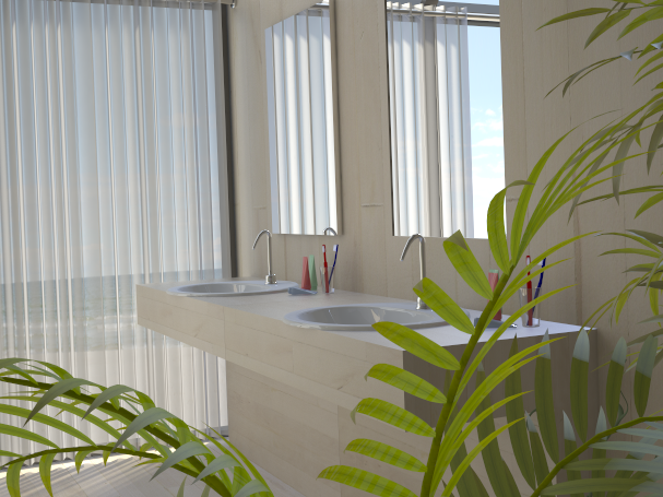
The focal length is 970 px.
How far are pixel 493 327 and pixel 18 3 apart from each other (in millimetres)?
2769

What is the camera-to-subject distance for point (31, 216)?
416 cm

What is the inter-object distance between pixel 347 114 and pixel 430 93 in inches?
22.8

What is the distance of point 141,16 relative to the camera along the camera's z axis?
4.37m

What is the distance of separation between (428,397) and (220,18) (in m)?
4.00

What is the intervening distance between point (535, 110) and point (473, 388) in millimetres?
766

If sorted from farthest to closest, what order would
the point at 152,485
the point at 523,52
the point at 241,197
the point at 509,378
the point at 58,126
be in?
the point at 241,197, the point at 58,126, the point at 152,485, the point at 523,52, the point at 509,378

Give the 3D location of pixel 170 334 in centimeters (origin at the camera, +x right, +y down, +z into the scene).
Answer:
(-62, 33, 378)

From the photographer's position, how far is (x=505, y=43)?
2.57 m

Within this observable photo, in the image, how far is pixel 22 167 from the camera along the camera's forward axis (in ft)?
13.7

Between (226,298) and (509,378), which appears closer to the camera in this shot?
(509,378)

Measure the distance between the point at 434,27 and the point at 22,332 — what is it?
2274 millimetres

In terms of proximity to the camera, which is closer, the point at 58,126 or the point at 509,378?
the point at 509,378

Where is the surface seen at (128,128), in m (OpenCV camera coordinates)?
(-0.91, -0.54, 4.35)

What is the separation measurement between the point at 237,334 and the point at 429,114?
0.91 m

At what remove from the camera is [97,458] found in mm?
4363

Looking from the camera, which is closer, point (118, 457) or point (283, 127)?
point (283, 127)

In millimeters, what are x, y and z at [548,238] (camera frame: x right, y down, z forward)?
(554, -25, 2450)

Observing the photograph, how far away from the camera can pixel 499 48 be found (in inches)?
103

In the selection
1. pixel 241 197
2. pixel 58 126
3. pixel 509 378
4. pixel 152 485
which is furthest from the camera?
pixel 241 197

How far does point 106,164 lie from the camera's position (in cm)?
427

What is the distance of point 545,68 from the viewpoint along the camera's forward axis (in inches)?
95.4

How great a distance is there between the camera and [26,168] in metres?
4.16
